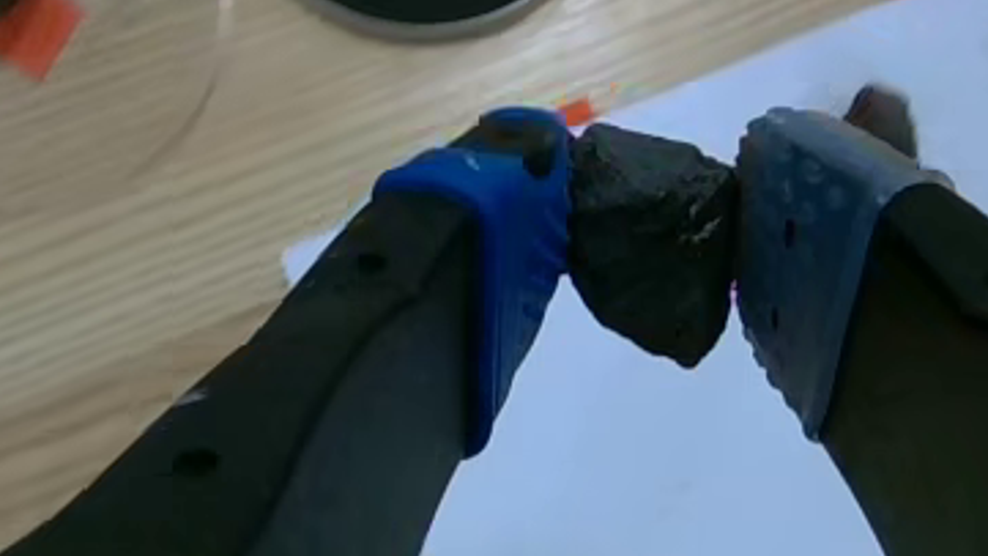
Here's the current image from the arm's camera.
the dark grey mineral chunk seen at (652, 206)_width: 2.2 cm
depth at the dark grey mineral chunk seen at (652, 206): 14.1 cm
